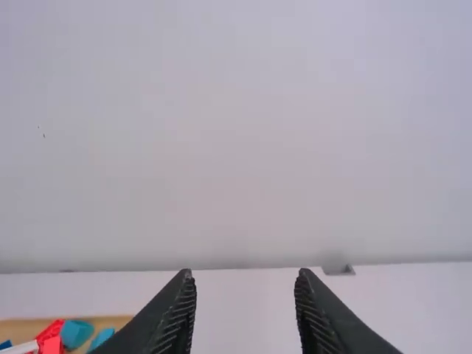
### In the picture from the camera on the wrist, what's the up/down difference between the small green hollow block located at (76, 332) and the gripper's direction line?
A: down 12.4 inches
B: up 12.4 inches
A

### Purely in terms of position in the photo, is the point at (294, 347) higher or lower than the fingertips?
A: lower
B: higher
A

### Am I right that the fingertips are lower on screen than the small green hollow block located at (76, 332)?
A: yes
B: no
B

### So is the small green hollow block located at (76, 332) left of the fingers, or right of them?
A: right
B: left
B

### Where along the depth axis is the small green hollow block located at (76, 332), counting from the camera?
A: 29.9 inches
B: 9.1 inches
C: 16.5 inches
C

